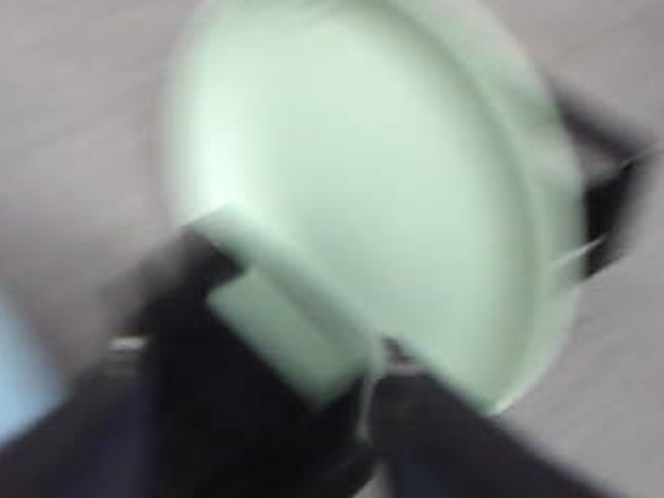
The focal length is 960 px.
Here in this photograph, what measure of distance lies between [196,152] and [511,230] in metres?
0.151

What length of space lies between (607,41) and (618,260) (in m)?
0.162

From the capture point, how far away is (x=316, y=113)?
41.4cm

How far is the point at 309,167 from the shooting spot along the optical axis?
1.405 ft

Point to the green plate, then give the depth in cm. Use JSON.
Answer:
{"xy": [360, 162], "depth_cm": 41.0}

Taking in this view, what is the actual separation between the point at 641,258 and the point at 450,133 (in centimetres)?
16.7

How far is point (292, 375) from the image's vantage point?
38.3 cm

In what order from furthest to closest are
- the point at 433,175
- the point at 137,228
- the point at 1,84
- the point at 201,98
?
the point at 1,84 → the point at 137,228 → the point at 201,98 → the point at 433,175

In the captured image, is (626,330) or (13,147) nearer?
(626,330)

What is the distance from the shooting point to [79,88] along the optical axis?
0.577 m

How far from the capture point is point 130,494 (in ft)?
0.384

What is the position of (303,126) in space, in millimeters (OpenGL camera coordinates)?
(-12, 54, -421)

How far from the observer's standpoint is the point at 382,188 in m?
0.408

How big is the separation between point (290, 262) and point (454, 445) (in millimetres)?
325

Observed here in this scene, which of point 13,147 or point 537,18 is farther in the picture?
point 537,18

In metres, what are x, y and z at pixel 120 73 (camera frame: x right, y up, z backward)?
(-0.131, 0.108, -0.584)

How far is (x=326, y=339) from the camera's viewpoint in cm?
39.4

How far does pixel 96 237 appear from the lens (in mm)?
512
